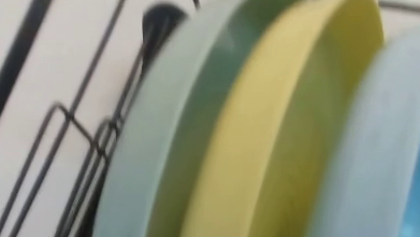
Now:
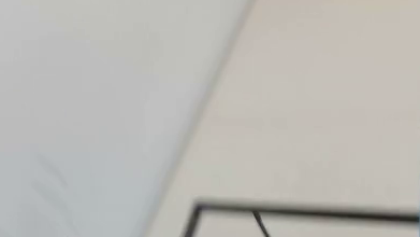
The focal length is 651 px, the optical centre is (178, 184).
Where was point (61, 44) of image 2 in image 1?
out of view
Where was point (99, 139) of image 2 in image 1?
out of view
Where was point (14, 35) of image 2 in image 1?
out of view
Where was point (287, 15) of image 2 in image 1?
out of view
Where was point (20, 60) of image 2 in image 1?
out of view
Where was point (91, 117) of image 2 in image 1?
out of view
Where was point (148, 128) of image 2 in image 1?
out of view
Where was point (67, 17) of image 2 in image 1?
out of view
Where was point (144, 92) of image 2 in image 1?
out of view
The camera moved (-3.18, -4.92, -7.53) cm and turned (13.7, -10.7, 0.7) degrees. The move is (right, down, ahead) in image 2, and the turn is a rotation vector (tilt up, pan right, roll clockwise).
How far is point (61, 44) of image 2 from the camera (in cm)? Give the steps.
Same point in image 1: out of view, so can't triangulate
Depth by eye ≈ 60.3 cm
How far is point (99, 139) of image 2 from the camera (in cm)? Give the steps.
Same point in image 1: out of view, so can't triangulate
Depth by eye ≈ 64.6 cm
